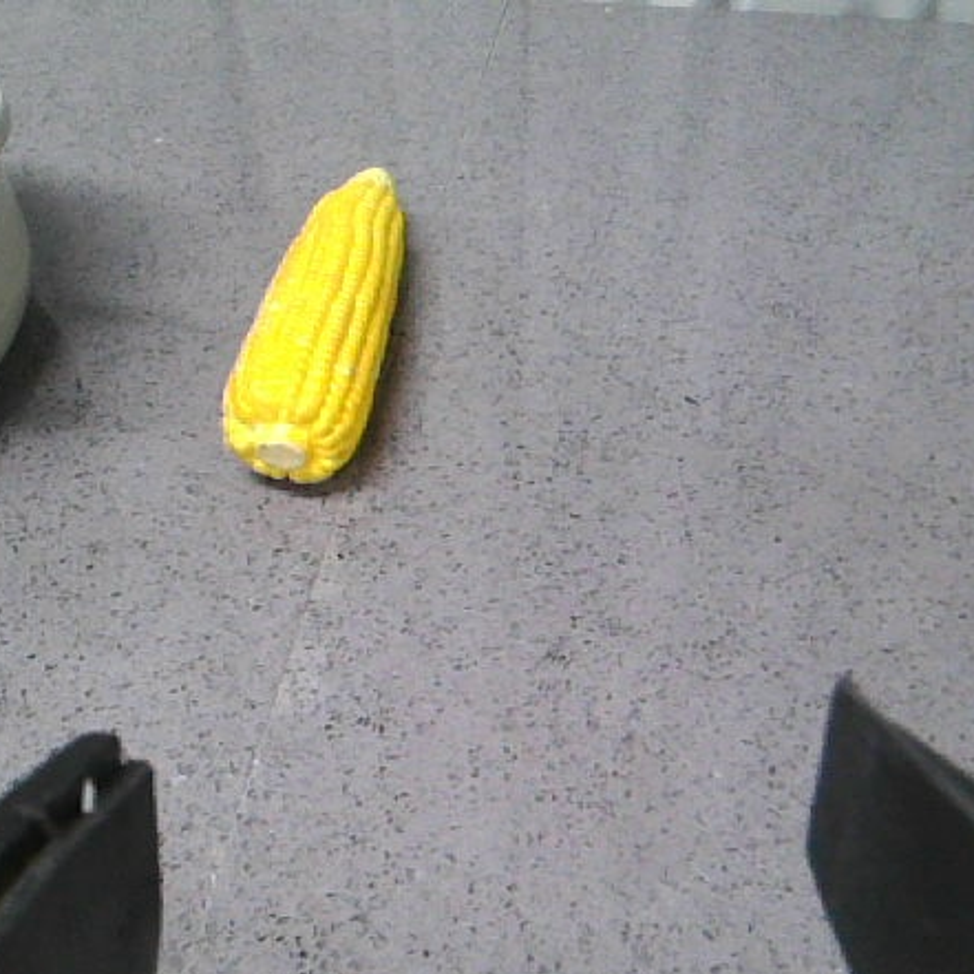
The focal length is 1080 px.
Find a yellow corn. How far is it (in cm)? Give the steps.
Pixel: (299, 392)
Endpoints: (261, 304), (386, 339)
Apparent size = √((386 − 261)² + (339 − 304)²) = 130 px
True size ≈ 4.8 cm
Depth = focal length × true size / apparent size = 1080 × 4.8 / 130 = 39.9 cm
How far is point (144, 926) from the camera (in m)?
0.112
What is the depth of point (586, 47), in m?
0.632
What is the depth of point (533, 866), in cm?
29.8
